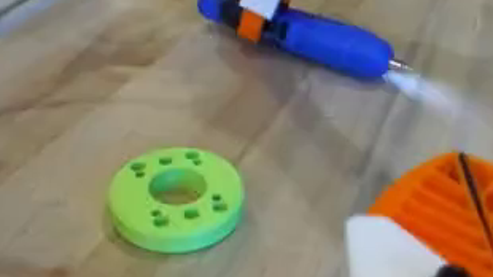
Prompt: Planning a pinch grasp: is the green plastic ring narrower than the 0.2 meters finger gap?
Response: Yes

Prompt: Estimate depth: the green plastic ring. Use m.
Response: About 0.397 meters

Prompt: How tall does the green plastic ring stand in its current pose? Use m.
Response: About 0.021 meters

